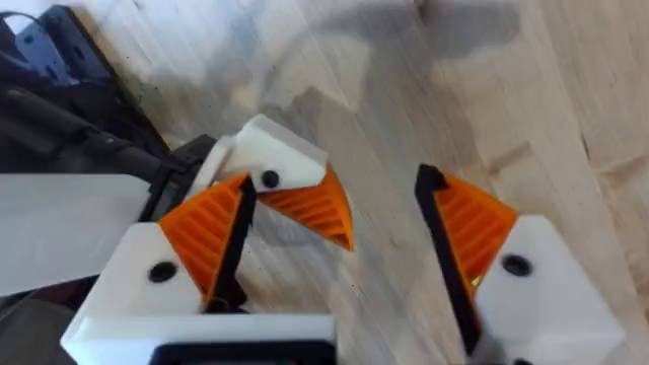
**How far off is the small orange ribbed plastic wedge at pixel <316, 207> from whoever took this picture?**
About 0.231 m.

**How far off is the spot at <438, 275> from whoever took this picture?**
About 0.425 m.

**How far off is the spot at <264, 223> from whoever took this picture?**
About 0.419 m.

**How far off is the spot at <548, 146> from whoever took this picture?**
About 0.371 m.

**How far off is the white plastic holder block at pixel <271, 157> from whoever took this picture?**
About 0.208 m.

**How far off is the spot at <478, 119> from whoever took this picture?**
About 0.367 m.

